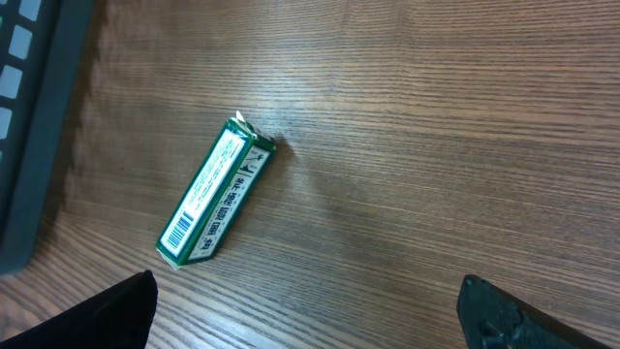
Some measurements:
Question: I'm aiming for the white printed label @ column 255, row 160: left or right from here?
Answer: left

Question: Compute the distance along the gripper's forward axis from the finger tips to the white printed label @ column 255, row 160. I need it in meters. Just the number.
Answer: 0.117

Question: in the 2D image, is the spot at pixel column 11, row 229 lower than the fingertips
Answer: no

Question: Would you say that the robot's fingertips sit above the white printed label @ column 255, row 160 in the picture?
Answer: no

